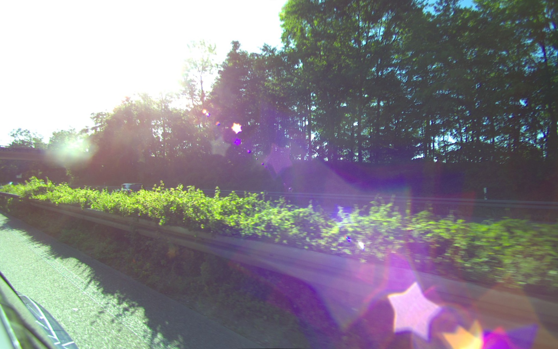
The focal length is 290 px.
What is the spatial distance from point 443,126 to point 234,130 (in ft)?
64.0

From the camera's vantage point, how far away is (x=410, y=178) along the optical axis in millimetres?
19933

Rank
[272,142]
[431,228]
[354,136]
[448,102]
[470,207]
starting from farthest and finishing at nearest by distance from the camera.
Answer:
[272,142], [354,136], [470,207], [448,102], [431,228]

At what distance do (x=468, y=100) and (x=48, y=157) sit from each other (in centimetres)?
5496

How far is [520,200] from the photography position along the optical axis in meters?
12.4

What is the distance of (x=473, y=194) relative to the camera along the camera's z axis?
16.4 meters

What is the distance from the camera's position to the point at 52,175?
246 feet

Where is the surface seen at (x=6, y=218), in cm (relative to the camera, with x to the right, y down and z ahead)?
(-1071, 176, 1156)

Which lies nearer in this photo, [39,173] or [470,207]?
[470,207]

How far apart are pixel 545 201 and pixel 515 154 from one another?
101 inches

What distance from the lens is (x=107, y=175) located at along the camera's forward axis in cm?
6132

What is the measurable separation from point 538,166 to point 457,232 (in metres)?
9.25

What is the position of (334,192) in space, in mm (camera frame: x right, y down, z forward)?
(4605, 1407, 22214)

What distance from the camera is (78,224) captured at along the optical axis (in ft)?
29.8

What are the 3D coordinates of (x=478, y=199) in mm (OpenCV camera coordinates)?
(10814, 1324, 15366)

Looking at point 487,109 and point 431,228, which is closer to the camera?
point 431,228

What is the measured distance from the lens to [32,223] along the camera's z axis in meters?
9.47

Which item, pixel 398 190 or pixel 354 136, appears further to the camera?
pixel 354 136

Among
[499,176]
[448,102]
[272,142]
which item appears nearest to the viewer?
[448,102]

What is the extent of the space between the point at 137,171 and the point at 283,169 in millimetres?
31683

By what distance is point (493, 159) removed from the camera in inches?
604

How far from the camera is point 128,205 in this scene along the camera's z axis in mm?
5905

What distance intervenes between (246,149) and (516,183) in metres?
22.2
